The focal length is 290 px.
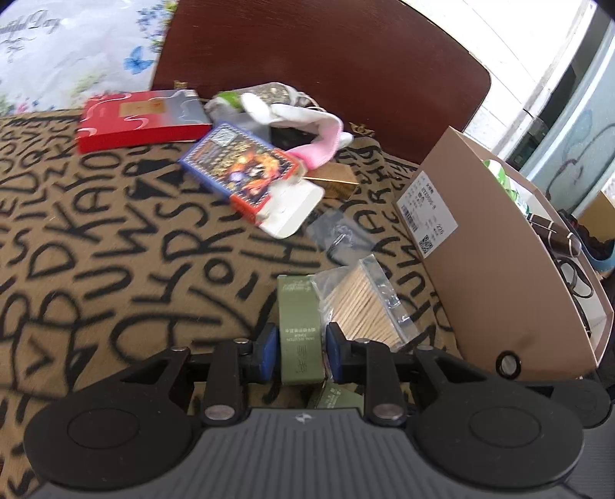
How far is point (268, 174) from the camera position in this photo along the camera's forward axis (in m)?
0.226

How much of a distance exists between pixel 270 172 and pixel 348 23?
9.67 inches

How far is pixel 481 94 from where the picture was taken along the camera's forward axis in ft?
1.209

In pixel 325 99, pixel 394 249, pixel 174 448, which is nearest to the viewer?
pixel 174 448

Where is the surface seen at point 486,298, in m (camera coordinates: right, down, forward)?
(0.158, 0.034, 0.209)

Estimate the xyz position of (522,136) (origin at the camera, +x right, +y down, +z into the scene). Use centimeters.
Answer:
(54.0, -30.5, 49.8)

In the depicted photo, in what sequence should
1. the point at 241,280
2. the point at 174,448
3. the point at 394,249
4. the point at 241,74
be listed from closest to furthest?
the point at 174,448
the point at 241,280
the point at 394,249
the point at 241,74

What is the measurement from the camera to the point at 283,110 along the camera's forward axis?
0.260 meters

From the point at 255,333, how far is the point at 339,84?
0.342 metres

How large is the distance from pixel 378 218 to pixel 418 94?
0.246 meters

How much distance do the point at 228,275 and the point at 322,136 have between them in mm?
169

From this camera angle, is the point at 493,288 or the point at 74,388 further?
the point at 493,288

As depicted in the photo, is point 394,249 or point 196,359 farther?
point 394,249

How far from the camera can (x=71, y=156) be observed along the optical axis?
0.193 m

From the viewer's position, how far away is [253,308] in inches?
7.24

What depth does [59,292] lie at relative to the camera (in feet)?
0.424

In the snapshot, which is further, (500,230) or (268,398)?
(500,230)

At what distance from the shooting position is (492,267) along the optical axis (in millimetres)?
204

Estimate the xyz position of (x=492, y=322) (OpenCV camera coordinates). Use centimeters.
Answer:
(16.2, 5.3, 20.0)

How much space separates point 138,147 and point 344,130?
295 millimetres

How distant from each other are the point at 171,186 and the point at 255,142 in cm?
8.2

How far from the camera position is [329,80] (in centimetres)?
33.1

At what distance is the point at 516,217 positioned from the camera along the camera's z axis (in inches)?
7.14
